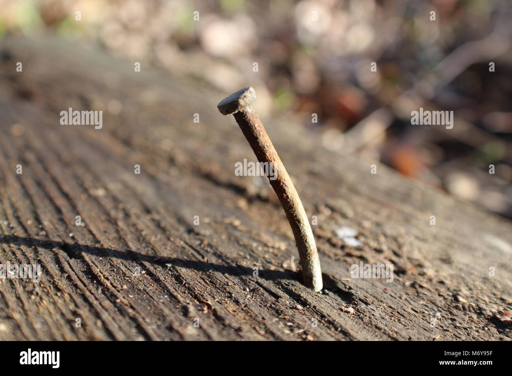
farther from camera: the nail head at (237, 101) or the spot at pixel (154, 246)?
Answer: The spot at pixel (154, 246)
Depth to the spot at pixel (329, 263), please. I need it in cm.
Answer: Roughly 16.0 cm
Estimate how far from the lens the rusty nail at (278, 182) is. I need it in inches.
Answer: Roughly 5.5 in
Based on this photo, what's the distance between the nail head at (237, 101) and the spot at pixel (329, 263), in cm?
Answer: Roughly 5.5 cm
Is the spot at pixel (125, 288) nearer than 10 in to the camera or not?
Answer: Yes
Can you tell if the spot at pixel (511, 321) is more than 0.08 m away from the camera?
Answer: Yes
